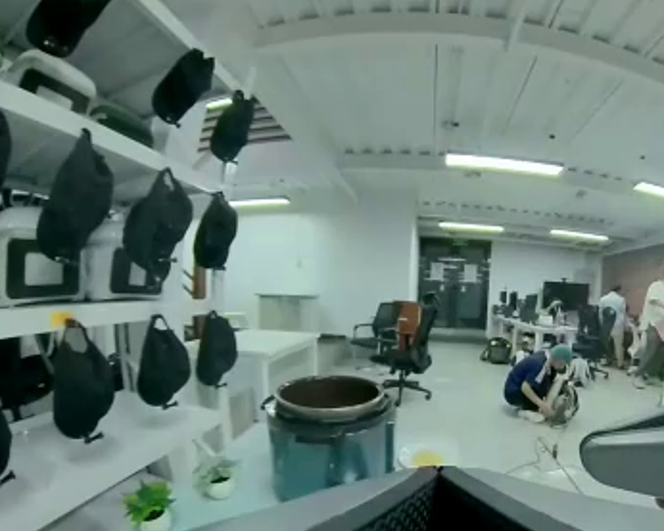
<question>Is the spot at pixel (x=530, y=280) more remote from the camera than the open pot located at (x=329, y=428)?
a) No b) Yes</question>
<answer>b) Yes</answer>
<question>what is distance between the spot at pixel (x=507, y=468) and the open pot located at (x=329, y=428)
a) 0.78 m b) 1.69 m</question>
<answer>b) 1.69 m</answer>
<question>Find the distance between the spot at pixel (x=553, y=146) and the camera.
a) 2.61 m b) 1.34 m</question>
<answer>a) 2.61 m</answer>
<question>Tell me if the spot at pixel (x=438, y=89) is farther away than the spot at pixel (x=357, y=133).
a) Yes b) No</question>
<answer>b) No</answer>
<question>Compare the depth of the spot at pixel (x=507, y=468) and the spot at pixel (x=382, y=161). Which is farther?
a) the spot at pixel (x=507, y=468) b) the spot at pixel (x=382, y=161)</question>
<answer>b) the spot at pixel (x=382, y=161)</answer>
